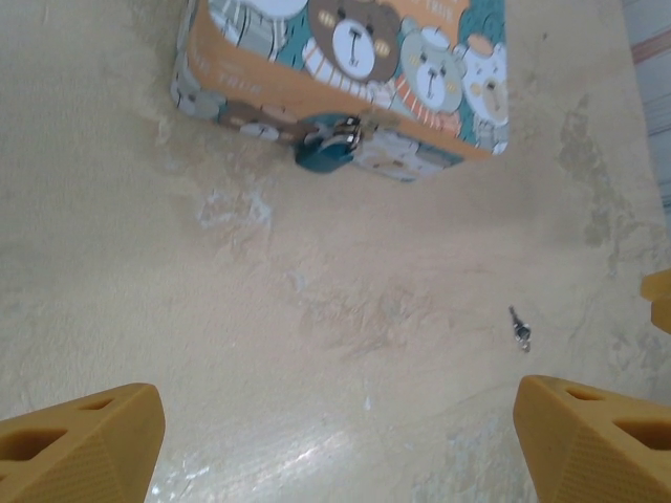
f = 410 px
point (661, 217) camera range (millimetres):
534
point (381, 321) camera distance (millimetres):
263
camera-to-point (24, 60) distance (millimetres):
175
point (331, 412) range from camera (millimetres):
236
